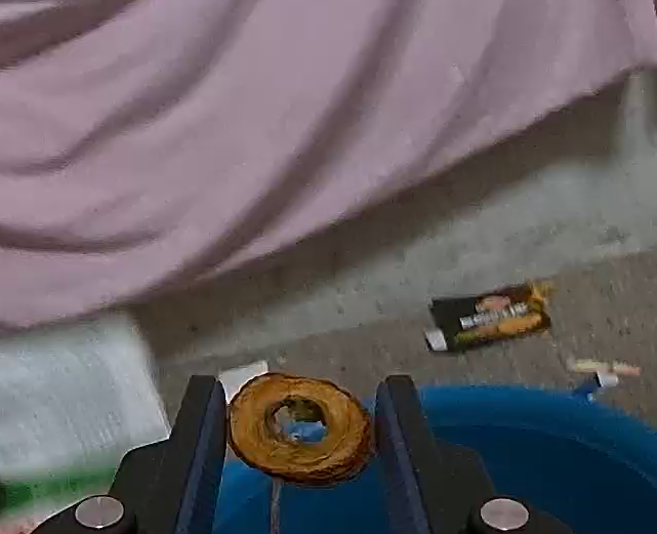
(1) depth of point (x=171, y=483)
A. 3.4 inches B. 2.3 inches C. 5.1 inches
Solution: A.
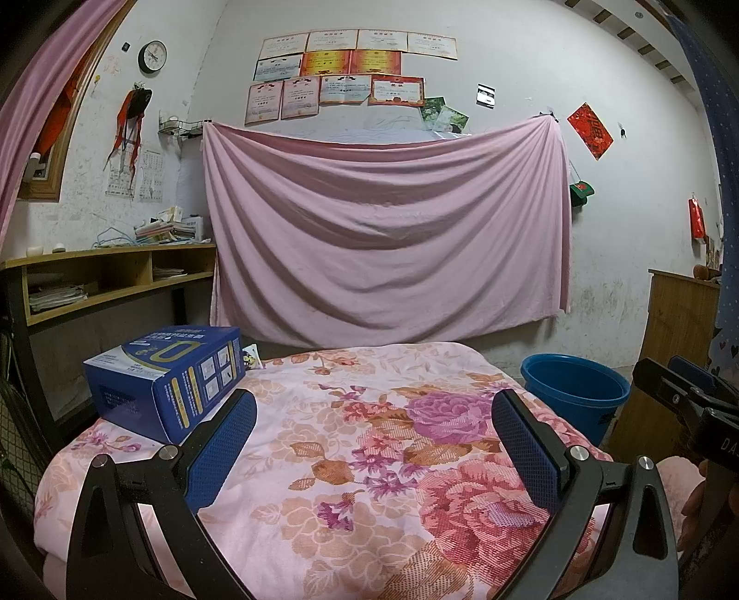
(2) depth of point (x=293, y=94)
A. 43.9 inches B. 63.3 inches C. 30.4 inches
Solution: A.
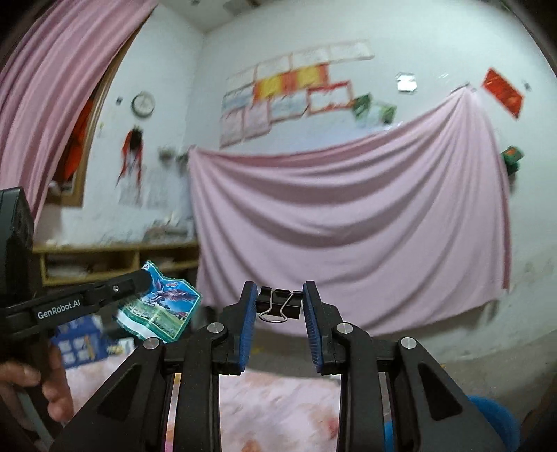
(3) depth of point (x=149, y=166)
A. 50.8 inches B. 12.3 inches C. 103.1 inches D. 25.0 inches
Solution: A.
